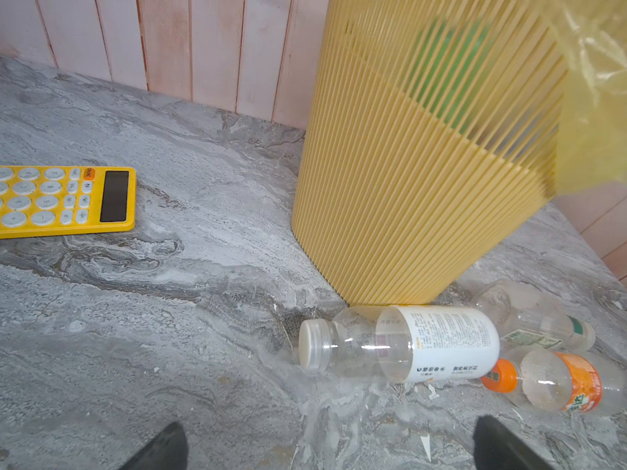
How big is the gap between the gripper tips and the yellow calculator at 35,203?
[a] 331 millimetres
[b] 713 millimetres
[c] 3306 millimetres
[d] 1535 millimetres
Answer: a
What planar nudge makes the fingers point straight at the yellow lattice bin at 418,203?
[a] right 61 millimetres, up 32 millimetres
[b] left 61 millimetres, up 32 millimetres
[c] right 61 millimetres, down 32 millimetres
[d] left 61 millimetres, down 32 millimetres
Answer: a
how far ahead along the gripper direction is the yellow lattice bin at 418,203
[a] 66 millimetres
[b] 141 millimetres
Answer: b
